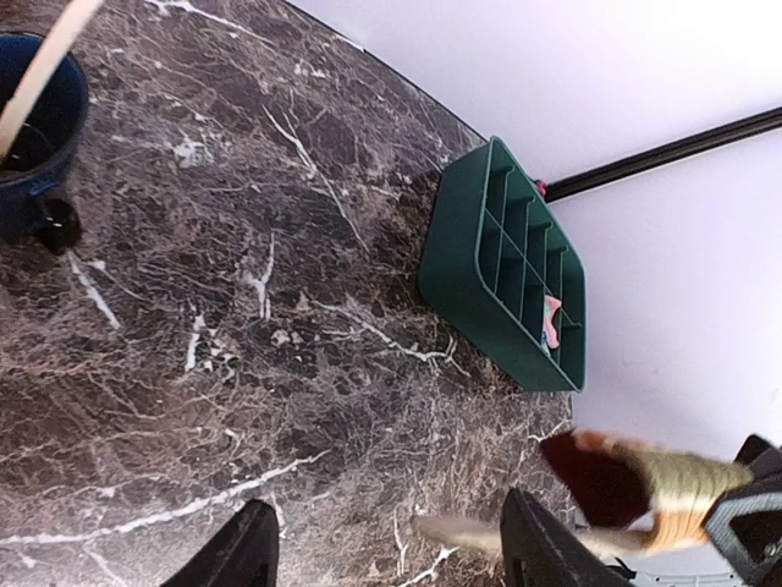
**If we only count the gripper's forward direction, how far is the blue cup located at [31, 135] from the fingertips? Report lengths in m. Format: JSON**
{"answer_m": 0.149}

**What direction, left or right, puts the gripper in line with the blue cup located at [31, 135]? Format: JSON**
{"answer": "left"}

